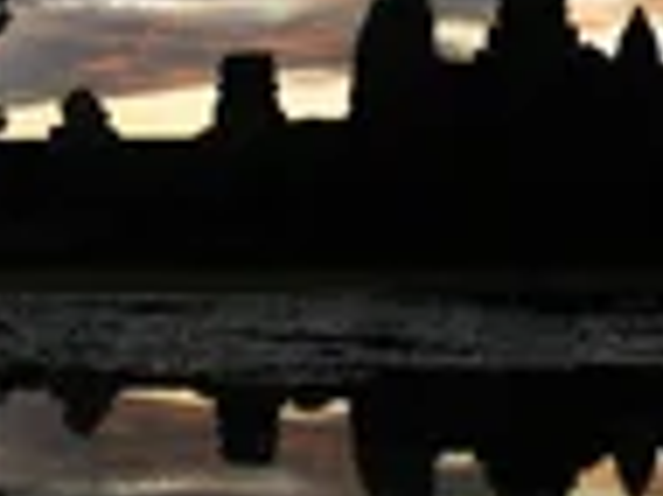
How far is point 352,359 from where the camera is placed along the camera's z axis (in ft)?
159

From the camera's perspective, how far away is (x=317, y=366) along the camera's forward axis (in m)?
46.2

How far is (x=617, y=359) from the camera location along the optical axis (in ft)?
158

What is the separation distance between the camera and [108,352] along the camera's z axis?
51.9m

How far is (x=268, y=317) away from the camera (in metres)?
68.9

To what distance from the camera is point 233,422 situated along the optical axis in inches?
1353

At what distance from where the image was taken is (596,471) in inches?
1083

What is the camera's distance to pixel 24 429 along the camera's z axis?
33514 mm
